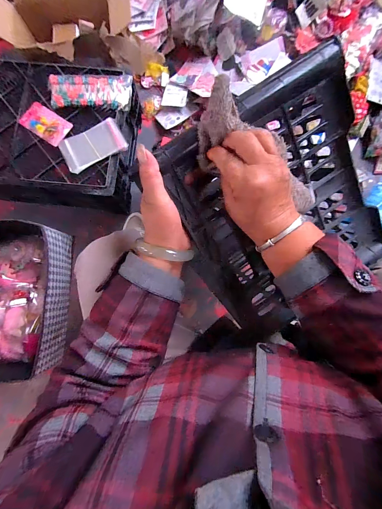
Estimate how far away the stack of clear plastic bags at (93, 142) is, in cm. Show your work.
Edge pixels: (64, 159), (120, 132)
Physical size ~ 17.3 cm
Size in pixels = sqrt((120 - 64)**2 + (159 - 132)**2) = 62 px
Focal length ~ 250 px
Distance from the camera = focal length * physical size / size in pixels = 250 * 17.3 / 62 = 69.8 cm
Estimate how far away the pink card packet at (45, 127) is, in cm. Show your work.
Edge pixels: (26, 111), (65, 137)
Physical size ~ 13.1 cm
Size in pixels = sqrt((65 - 26)**2 + (137 - 111)**2) = 47 px
Distance from the camera = focal length * physical size / size in pixels = 250 * 13.1 / 47 = 69.7 cm
